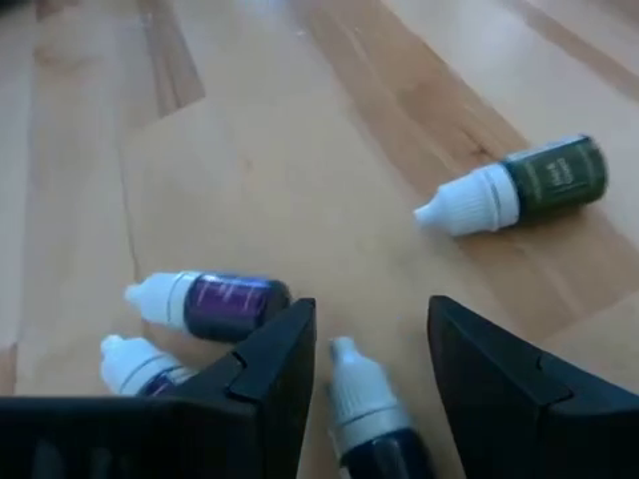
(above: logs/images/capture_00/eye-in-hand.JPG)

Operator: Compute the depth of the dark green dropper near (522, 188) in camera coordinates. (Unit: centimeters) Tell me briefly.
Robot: Estimated at 10.7 cm.
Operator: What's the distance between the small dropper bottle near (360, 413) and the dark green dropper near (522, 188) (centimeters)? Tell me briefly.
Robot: Just about 6.7 cm.
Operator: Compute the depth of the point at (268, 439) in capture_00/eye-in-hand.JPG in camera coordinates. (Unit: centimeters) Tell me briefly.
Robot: Looks like 6.3 cm.
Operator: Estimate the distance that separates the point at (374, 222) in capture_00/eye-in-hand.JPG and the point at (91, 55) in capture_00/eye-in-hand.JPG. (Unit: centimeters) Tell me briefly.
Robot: Roughly 20.3 cm in a straight line.
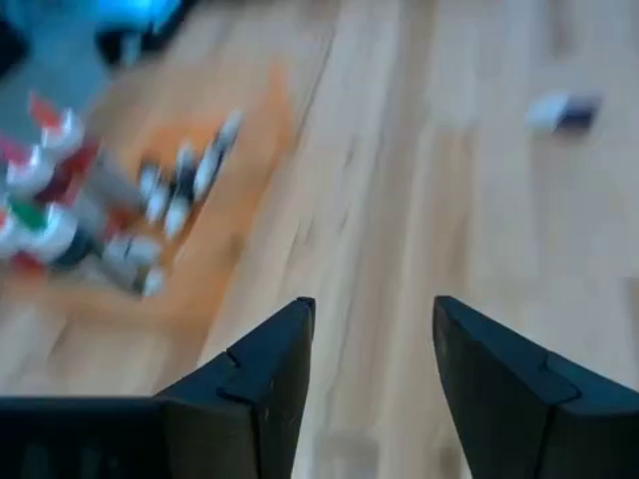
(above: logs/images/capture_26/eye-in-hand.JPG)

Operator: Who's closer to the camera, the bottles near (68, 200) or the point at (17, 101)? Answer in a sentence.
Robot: The bottles near (68, 200) sit closer.
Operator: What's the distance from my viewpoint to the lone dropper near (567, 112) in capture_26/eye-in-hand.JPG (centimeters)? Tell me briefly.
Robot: Close to 34.2 cm.
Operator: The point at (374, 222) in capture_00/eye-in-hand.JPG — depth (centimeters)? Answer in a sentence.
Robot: It's about 13.2 cm away.
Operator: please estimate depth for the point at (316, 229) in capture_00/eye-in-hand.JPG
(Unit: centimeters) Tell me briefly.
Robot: Looks like 13.7 cm.
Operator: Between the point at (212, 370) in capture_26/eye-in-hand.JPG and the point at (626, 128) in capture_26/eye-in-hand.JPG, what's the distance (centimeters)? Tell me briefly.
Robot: Close to 36.9 cm.
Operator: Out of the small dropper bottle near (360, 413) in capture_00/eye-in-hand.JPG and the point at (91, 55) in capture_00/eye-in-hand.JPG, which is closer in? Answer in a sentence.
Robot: The small dropper bottle near (360, 413) in capture_00/eye-in-hand.JPG is closer to the camera.
